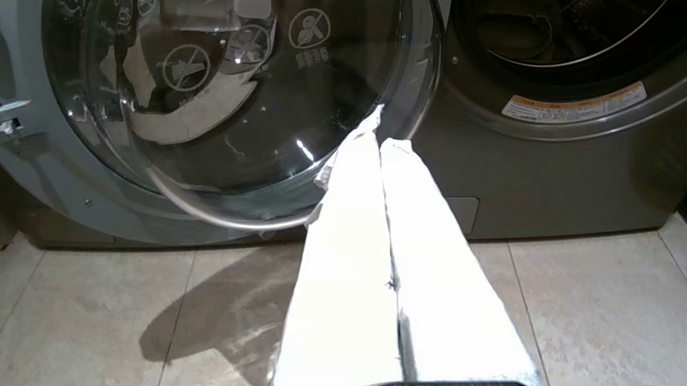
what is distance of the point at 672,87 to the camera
80.8 cm or so.

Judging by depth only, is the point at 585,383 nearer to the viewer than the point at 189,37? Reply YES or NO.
NO

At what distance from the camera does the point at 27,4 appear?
That's 37.8 cm.

